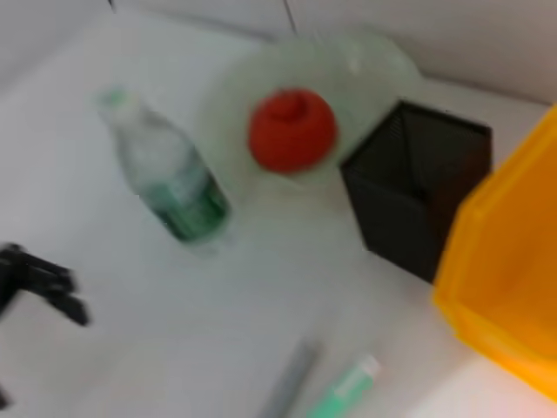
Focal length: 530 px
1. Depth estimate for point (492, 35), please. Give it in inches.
I'd estimate 18.1 inches.
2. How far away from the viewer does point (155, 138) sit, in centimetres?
Close to 38.7 centimetres.
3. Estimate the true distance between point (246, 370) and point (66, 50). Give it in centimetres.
~64.1 centimetres
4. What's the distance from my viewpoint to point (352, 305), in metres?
Roughly 0.403 metres.
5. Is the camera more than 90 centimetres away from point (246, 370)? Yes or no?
no
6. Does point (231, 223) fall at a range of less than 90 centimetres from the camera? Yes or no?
yes
